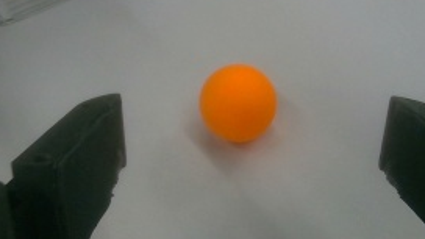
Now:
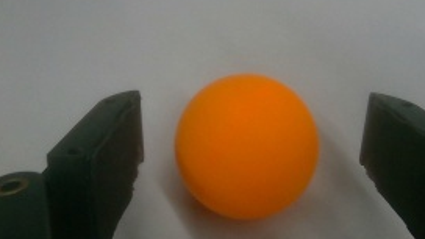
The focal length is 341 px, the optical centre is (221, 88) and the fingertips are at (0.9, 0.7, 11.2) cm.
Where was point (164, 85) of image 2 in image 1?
[186, 89]
